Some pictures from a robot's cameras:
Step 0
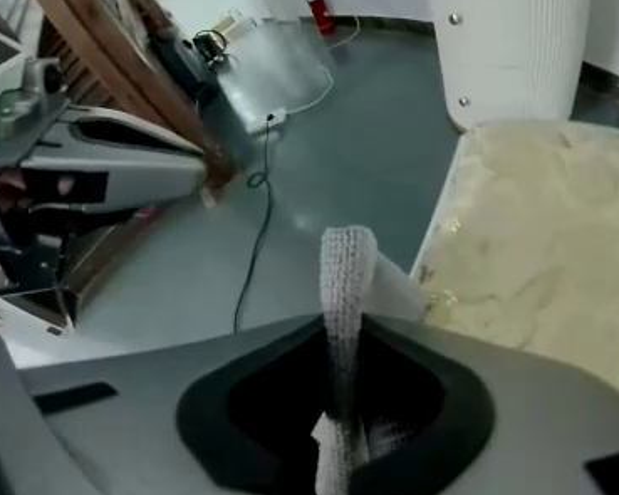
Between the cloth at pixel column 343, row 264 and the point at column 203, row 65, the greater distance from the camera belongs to the point at column 203, row 65.
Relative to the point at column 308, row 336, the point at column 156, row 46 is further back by 132.7 centimeters.
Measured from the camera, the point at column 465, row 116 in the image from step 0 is 55.7 centimeters away.
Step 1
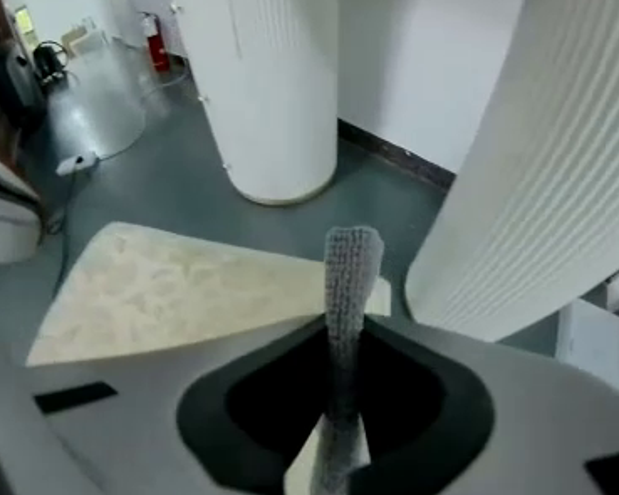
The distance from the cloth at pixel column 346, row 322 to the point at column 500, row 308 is 39.1 centimeters.
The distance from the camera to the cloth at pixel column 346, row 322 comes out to 9.3 centimeters.
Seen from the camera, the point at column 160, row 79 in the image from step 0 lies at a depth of 69.1 centimeters.
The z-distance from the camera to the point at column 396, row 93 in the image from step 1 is 68.2 centimeters.
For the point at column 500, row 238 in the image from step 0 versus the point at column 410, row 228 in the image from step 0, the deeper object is the point at column 410, row 228 in the image from step 0.
